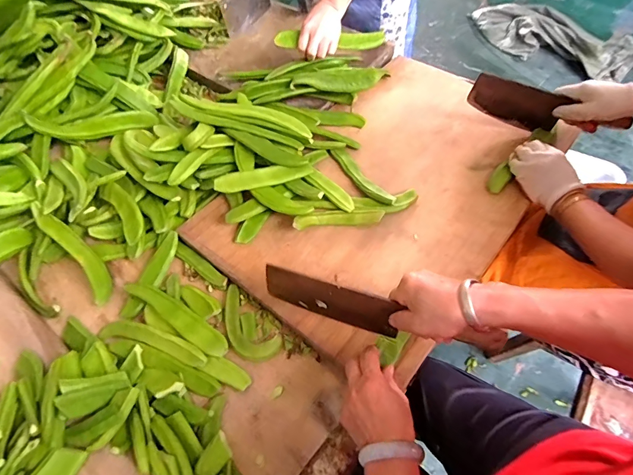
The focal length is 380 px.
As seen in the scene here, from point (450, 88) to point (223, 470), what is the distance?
793 mm

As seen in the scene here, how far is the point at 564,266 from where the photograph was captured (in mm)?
602

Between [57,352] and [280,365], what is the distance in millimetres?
294

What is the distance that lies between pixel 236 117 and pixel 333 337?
419 mm

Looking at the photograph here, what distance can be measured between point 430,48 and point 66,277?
214.6cm

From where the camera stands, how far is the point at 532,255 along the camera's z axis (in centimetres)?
64.3

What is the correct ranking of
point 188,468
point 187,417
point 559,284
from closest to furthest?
point 188,468 → point 187,417 → point 559,284

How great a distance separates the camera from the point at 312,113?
760 millimetres

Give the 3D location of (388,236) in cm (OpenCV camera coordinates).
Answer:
(11.7, 0.0, 61.3)

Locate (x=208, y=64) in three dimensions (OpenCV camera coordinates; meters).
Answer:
(-0.244, -0.397, 0.907)

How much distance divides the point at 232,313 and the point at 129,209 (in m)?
0.249

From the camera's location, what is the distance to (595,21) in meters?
1.985

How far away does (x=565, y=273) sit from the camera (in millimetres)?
594

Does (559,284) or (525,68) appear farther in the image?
(525,68)

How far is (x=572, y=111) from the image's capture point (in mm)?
643

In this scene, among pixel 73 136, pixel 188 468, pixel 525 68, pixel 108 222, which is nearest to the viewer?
pixel 188 468

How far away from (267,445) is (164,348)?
19.0cm

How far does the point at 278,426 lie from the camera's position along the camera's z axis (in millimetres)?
481

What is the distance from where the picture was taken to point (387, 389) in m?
0.417

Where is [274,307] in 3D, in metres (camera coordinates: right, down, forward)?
(-0.057, 0.100, 0.547)

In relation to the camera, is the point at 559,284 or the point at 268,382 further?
the point at 559,284

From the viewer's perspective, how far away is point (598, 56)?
189.4 centimetres

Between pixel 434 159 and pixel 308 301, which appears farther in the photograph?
pixel 434 159
